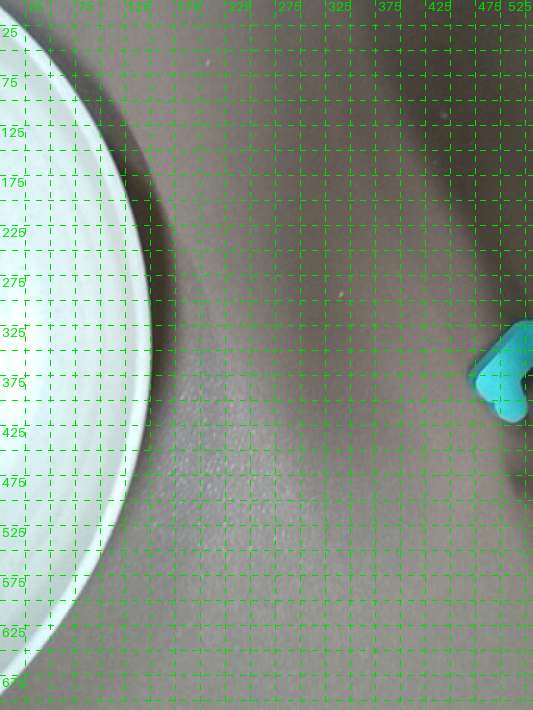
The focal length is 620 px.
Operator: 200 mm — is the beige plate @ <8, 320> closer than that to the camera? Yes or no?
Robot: yes
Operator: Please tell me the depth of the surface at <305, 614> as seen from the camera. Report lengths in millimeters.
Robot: 171 mm
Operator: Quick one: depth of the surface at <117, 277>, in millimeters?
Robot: 152 mm
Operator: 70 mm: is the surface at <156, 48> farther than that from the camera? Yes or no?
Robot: yes
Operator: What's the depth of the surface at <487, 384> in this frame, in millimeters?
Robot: 162 mm
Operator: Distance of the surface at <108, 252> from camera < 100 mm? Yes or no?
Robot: no
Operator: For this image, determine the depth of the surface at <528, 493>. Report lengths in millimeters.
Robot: 169 mm
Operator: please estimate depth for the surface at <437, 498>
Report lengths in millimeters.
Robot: 169 mm
